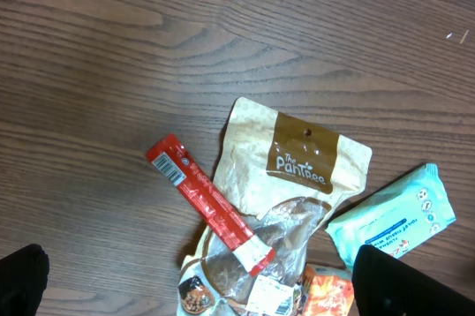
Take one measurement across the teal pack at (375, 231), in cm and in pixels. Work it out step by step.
Physical size ≈ 12.7 cm
Edge pixels: (339, 254), (444, 191)
Apparent size = sqrt((444 - 339)^2 + (254 - 191)^2) = 122 px
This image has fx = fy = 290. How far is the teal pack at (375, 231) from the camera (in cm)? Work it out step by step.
Depth = focal length * physical size / apparent size = 290 * 12.7 / 122 = 30.2 cm
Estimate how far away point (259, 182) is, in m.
0.26
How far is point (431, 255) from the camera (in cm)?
33.8
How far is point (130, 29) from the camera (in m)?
0.24
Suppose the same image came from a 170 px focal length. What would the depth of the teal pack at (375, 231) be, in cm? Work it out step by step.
Depth = focal length * physical size / apparent size = 170 * 12.7 / 122 = 17.7 cm
